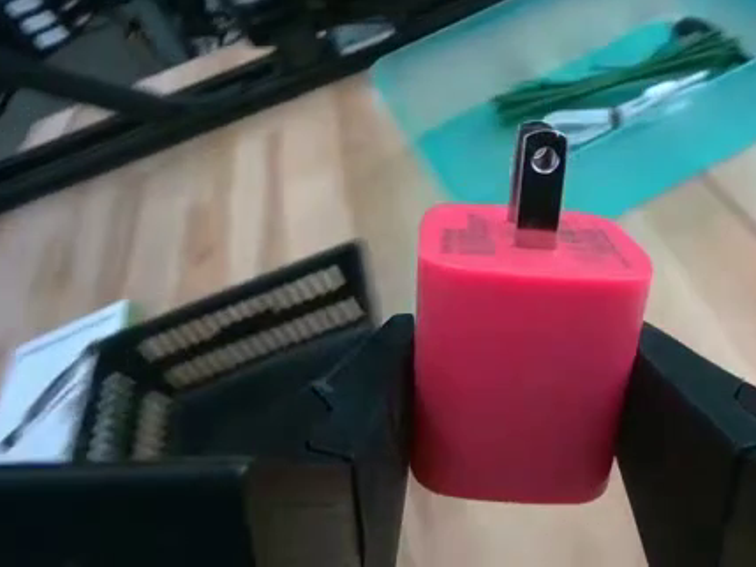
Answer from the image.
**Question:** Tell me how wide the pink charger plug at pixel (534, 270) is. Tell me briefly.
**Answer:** About 3.3 cm.

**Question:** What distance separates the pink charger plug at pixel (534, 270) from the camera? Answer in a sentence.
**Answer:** The camera is 8.2 cm from the pink charger plug at pixel (534, 270).

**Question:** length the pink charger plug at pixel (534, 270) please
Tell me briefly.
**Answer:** Roughly 6.1 cm at its longest.

